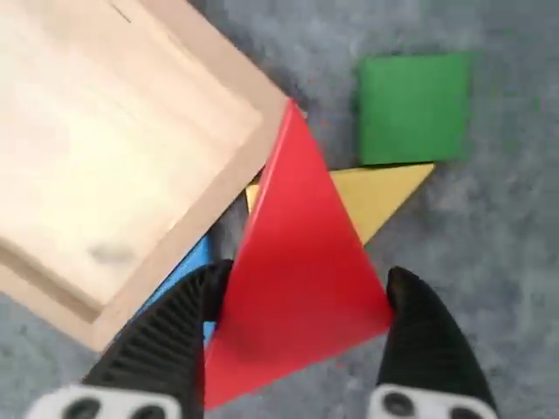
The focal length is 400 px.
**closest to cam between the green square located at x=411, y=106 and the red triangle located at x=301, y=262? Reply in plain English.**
Between the green square located at x=411, y=106 and the red triangle located at x=301, y=262, the one closer to the camera is the red triangle.

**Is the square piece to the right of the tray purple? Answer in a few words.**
No, it's green.

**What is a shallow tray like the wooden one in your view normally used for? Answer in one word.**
Holding

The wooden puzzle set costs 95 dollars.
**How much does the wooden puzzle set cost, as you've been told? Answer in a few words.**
95 dollars

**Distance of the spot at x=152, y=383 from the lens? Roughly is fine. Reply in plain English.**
From the lens, the spot at x=152, y=383 is about 8 centimetres away.

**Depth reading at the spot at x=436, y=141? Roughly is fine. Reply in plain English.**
The spot at x=436, y=141 has a depth from the camera of 14 centimetres.

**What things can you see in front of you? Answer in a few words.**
Wooden tray and red, green, yellow and blue pieces

